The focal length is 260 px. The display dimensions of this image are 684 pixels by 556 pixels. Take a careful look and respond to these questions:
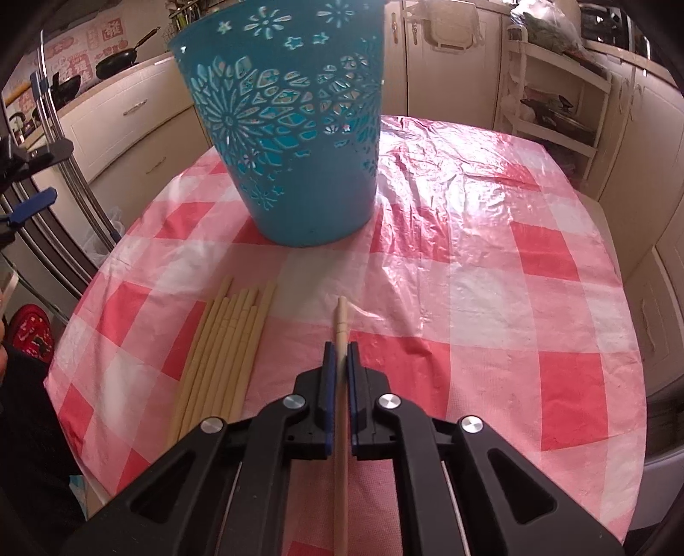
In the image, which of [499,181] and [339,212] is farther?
[499,181]

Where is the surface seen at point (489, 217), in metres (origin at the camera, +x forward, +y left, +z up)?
(0.182, -0.118, 0.055)

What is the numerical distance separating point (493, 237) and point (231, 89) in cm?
19.0

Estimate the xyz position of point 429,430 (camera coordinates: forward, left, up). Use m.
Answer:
(0.064, -0.025, -0.041)

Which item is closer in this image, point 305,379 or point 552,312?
point 305,379

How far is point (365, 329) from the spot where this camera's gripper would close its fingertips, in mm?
20

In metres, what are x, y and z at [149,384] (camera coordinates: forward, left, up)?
(0.126, 0.122, -0.063)

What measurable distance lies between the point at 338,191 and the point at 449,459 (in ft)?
0.472

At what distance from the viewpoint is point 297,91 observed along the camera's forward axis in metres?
0.092

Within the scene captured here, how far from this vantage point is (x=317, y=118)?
0.351ft

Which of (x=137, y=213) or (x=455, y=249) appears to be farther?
(x=137, y=213)

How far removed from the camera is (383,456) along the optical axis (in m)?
0.066

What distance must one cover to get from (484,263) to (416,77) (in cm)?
100.8

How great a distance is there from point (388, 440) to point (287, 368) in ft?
0.248

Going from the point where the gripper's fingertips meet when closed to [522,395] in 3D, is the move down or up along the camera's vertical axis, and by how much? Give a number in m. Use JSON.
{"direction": "down", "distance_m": 0.019}

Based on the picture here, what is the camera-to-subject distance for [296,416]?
7.3 cm

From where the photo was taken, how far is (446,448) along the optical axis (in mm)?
63

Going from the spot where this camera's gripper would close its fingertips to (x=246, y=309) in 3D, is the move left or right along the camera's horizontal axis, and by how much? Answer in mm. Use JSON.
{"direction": "left", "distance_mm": 59}

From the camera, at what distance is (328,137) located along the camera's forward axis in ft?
0.388

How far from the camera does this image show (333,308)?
0.149 meters

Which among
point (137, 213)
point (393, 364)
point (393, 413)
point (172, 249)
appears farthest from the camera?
point (137, 213)

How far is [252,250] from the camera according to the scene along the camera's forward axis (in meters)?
0.187

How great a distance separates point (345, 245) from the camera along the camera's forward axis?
179 millimetres

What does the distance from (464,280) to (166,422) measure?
198 mm

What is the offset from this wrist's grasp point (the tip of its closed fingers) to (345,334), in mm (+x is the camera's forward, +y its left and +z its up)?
(7, -1, 11)

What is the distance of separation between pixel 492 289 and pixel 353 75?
0.468 ft

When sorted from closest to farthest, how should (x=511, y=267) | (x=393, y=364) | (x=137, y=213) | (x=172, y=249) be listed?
1. (x=393, y=364)
2. (x=511, y=267)
3. (x=172, y=249)
4. (x=137, y=213)
